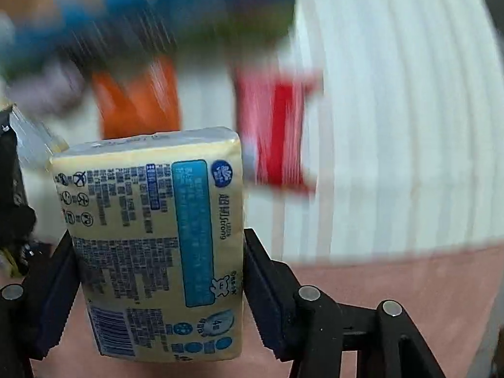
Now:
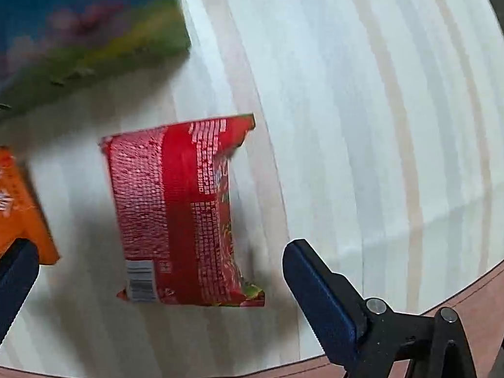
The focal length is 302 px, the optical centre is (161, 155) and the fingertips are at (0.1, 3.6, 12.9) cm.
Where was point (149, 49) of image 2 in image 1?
[267, 31]
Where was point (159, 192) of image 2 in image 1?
[268, 115]
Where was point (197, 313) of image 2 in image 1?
[270, 191]
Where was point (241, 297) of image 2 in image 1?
[302, 184]
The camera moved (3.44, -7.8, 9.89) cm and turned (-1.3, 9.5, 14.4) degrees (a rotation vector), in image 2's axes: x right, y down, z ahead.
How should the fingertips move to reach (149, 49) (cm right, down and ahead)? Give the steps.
Same point in image 1: (267, 31)
Lens distortion: too large to triangulate
Depth ≈ 14.6 cm
Right of the camera ≈ -0.6 cm
Down from the camera ≈ -5.3 cm
From the fingertips = (right, down, depth) - fingertips = (-0.6, -5.3, 14.6) - (0.1, 3.6, 12.9) = (-0.7, -8.9, 1.7) cm
Is that point where the fingertips would close? no
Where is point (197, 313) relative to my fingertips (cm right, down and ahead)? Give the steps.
Same point in image 1: (270, 191)
Lens distortion: too large to triangulate
Depth ≈ 15.9 cm
Right of the camera ≈ 2.1 cm
Down from the camera ≈ 9.3 cm
From the fingertips = (right, down, depth) - fingertips = (2.1, 9.3, 15.9) - (0.1, 3.6, 12.9) = (2.0, 5.7, 3.0) cm
Is that point where the fingertips would close? no
